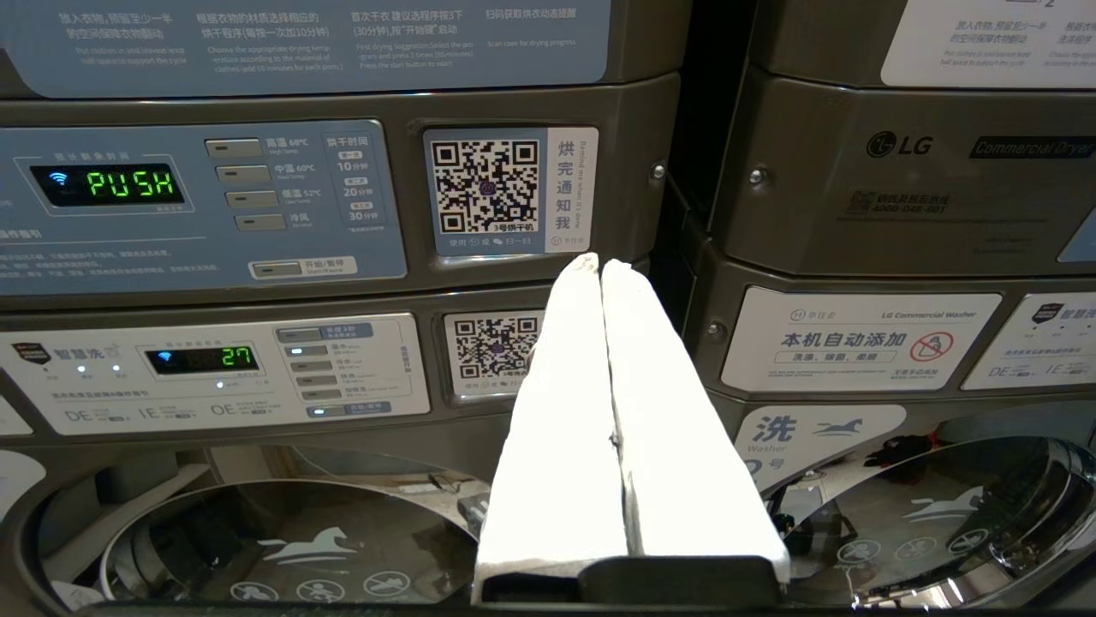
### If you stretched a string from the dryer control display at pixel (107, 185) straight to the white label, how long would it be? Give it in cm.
51.4

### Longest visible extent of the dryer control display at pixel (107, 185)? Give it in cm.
7.5

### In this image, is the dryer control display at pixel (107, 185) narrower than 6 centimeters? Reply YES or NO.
YES.

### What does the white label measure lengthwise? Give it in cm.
19.5

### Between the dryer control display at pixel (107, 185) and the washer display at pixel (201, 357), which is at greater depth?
washer display

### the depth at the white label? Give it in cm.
44.1

